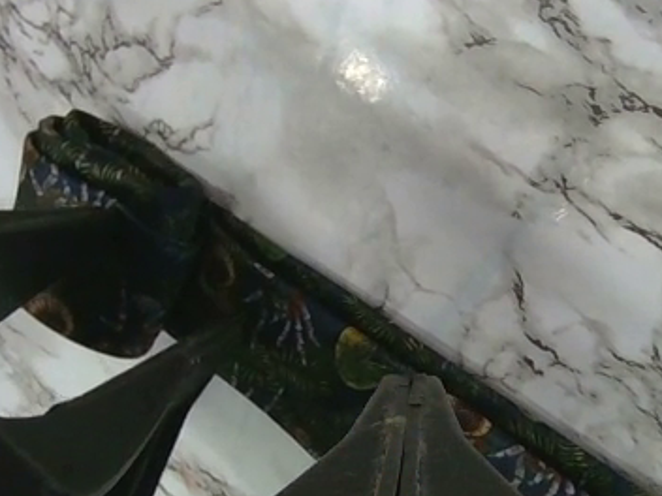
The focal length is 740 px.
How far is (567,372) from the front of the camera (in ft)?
0.61

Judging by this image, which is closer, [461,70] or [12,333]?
[461,70]

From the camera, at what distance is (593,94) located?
169mm

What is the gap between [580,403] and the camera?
7.35 inches

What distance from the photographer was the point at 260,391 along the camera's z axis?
0.793 ft

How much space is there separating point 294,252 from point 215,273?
2.7cm

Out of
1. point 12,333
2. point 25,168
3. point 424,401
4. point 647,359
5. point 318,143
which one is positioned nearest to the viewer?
point 424,401

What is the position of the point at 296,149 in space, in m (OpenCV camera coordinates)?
(-0.010, -0.029, 0.223)

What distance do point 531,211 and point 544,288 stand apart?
20 mm

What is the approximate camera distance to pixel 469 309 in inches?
7.89

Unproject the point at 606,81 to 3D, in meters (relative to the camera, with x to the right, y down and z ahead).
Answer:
(0.064, -0.039, 0.166)

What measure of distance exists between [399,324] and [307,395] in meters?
0.04

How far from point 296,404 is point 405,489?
14.7cm

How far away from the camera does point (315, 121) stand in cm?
21.6

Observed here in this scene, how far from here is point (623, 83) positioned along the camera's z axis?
0.16 m

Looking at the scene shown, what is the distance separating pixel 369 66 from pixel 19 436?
0.12m

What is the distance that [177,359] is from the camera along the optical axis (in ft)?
0.64

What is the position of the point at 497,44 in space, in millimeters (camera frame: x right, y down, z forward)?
(41, -50, 180)

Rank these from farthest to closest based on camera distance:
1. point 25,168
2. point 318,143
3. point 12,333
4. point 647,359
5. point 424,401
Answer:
point 12,333 → point 25,168 → point 318,143 → point 647,359 → point 424,401

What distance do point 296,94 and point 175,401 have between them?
0.300 ft

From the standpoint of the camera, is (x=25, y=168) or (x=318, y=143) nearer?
(x=318, y=143)

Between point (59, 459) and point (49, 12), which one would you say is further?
point (49, 12)

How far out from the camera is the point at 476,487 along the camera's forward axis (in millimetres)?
87
